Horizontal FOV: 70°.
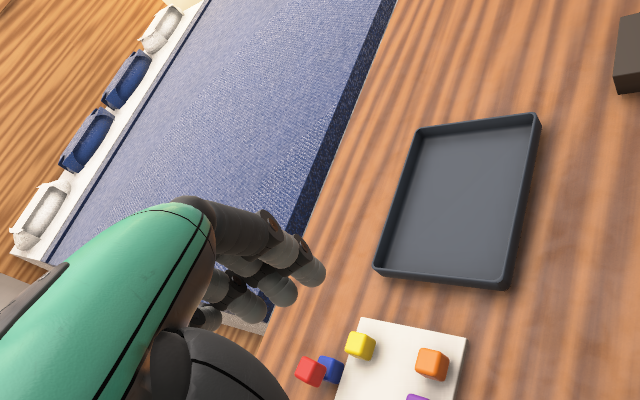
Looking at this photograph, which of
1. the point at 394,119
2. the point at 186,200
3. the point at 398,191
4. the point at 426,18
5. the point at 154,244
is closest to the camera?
the point at 154,244

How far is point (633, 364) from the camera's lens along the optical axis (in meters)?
0.415

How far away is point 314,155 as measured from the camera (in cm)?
120.8

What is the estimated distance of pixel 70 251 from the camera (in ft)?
6.269

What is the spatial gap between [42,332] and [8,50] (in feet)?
9.615

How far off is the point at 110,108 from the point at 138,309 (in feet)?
9.060

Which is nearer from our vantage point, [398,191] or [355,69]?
[398,191]

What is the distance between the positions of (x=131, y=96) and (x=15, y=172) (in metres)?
0.718

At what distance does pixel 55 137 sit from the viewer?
8.424 ft

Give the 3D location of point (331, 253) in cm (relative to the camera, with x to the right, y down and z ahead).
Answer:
(1.8, 8.4, 72.1)

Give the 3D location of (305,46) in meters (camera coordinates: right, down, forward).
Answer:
(-0.050, -0.527, 1.579)

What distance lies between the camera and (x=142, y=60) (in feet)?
8.487

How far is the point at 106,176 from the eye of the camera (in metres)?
2.132

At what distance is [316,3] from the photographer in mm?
1713

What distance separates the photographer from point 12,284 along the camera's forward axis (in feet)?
8.687

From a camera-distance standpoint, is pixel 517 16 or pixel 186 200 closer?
pixel 186 200

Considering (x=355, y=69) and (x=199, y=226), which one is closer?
(x=199, y=226)

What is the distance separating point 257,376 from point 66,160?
8.394 ft

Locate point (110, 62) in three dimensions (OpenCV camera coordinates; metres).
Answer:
(-1.272, -0.835, 2.794)

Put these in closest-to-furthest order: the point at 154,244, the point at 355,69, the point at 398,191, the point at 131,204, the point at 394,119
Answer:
1. the point at 154,244
2. the point at 398,191
3. the point at 394,119
4. the point at 355,69
5. the point at 131,204

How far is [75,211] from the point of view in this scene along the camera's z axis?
2092 mm

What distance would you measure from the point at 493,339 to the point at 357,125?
47.3cm

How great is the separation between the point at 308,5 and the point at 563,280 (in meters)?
1.535
